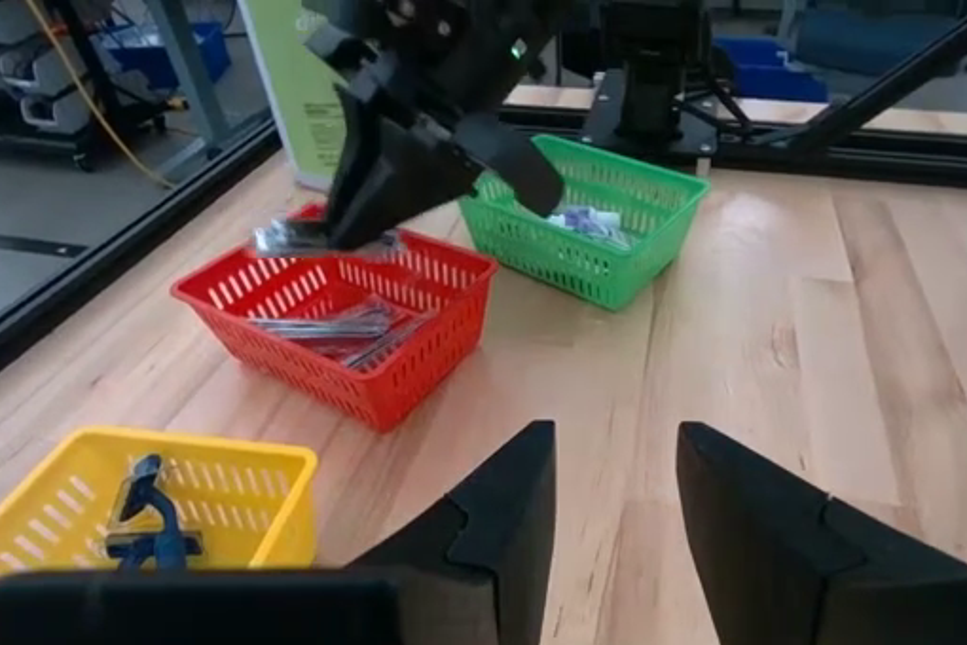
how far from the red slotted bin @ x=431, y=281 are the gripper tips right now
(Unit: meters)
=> Roughly 0.298 meters
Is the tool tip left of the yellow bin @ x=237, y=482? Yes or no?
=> No
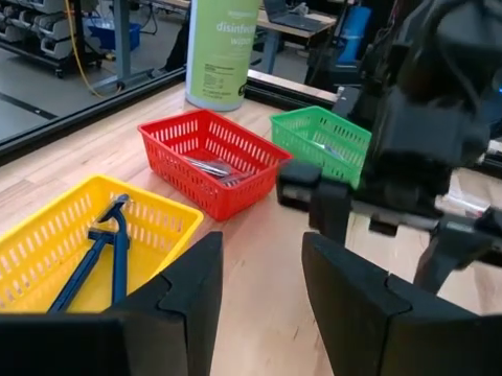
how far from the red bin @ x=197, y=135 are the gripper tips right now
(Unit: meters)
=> Roughly 0.369 meters
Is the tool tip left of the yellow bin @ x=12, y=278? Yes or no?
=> No
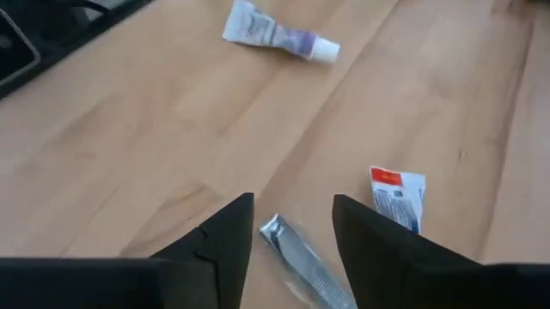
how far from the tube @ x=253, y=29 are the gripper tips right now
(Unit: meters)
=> Roughly 0.177 meters
